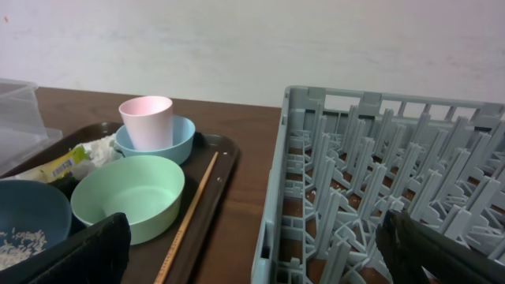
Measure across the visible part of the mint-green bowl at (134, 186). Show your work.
Actual size ≈ 11.6 cm
Edges: (88, 176), (177, 213)
Size in pixels = √((177 - 88)² + (213 - 176)²) = 96 px
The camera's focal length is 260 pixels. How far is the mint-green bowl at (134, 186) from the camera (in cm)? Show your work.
Depth = focal length · actual size / size in pixels = 260 · 11.6 / 96 = 31.4 cm
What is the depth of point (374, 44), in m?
0.510
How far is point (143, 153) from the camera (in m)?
0.346
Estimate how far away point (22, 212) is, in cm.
28.5
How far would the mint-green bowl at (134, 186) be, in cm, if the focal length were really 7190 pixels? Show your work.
Depth = focal length · actual size / size in pixels = 7190 · 11.6 / 96 = 868.8 cm
